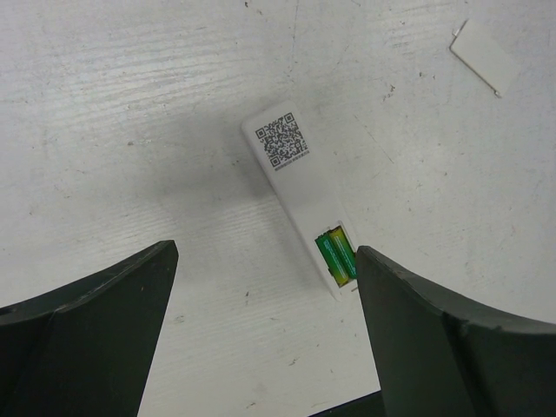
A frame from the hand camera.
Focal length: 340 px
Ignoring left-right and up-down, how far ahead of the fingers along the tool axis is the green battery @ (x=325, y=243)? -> 0.054 metres.
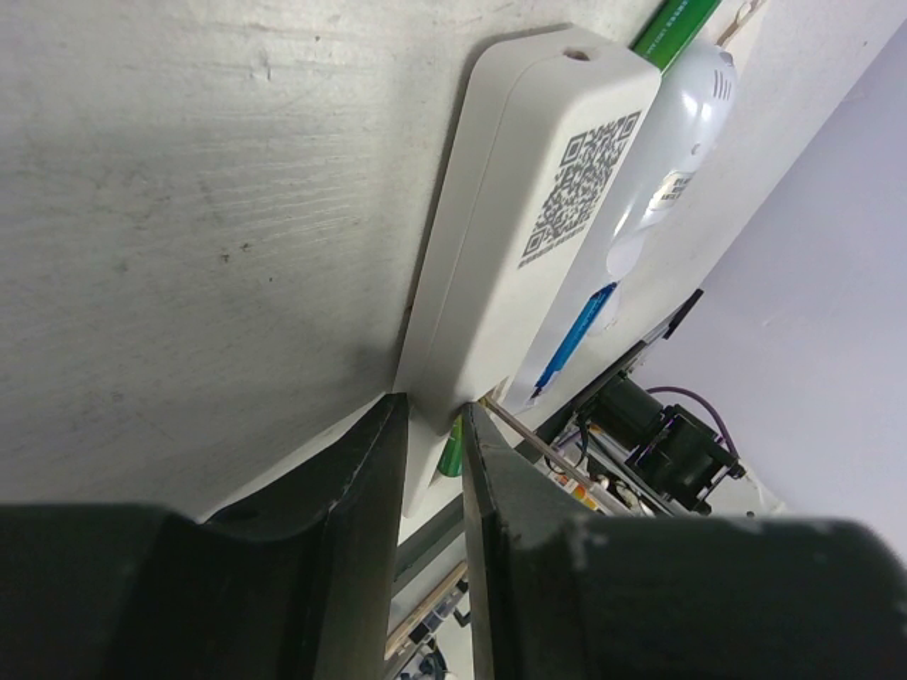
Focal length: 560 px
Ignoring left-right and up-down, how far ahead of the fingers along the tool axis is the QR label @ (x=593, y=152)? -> 0.009 metres.
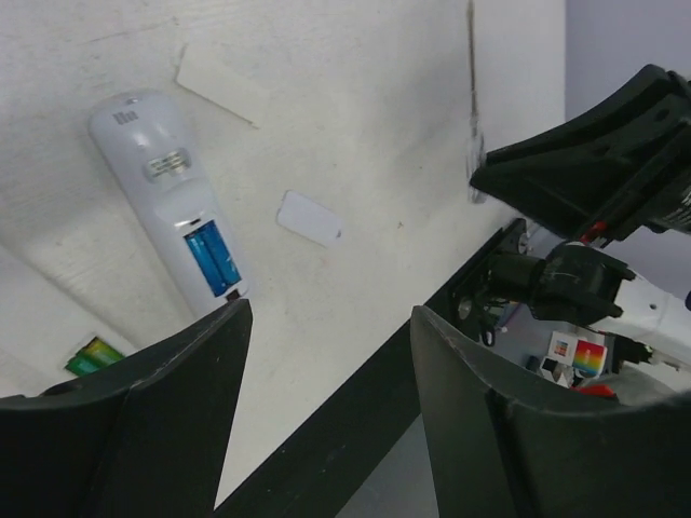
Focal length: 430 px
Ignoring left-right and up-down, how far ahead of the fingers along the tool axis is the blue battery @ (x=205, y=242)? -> 0.088 metres.
